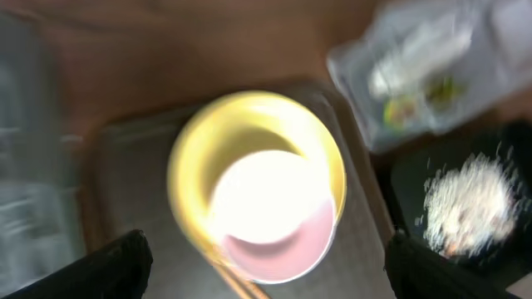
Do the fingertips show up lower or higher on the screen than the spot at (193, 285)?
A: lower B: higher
B

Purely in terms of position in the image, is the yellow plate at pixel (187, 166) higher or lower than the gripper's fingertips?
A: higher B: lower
A

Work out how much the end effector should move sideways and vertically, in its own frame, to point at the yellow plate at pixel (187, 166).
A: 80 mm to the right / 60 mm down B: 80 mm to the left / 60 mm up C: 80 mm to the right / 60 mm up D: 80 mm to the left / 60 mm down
D

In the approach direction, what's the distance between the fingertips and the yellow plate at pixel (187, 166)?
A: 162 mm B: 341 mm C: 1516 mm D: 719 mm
A

